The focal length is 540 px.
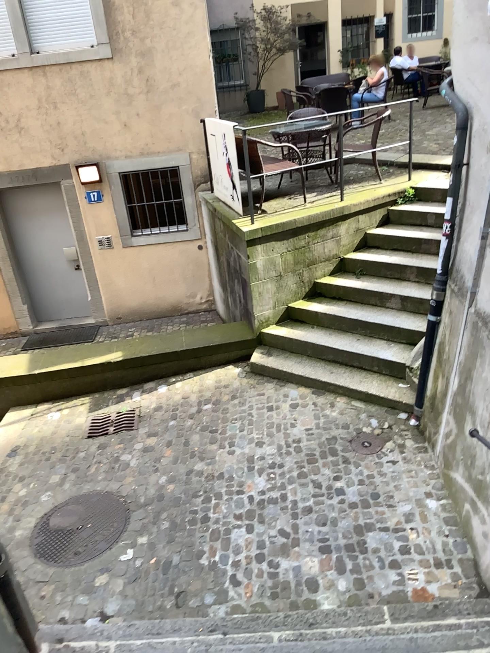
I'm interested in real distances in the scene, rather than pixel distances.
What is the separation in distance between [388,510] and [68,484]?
254 cm

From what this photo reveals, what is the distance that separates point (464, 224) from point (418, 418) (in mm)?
1666

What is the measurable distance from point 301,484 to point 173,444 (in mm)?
1286

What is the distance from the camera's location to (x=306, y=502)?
3918 millimetres

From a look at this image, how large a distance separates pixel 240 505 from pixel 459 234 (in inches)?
98.5

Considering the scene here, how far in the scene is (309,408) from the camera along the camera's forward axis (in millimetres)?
4988

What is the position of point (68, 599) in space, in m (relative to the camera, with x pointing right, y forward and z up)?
(-1.11, 3.44, -1.78)

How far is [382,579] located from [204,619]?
109 cm

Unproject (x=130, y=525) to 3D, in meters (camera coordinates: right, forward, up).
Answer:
(-0.83, 3.97, -1.51)

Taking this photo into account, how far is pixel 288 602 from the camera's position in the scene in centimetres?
321

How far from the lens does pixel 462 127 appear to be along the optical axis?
3662 mm

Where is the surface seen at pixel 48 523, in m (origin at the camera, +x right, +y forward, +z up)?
(-1.48, 4.11, -1.54)

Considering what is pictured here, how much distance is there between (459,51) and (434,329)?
1.96 meters

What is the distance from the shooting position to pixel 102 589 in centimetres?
348

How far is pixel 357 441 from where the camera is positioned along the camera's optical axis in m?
4.45

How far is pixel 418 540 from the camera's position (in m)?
3.47

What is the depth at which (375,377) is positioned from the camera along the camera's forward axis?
4.99m

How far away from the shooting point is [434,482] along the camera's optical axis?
3883 mm
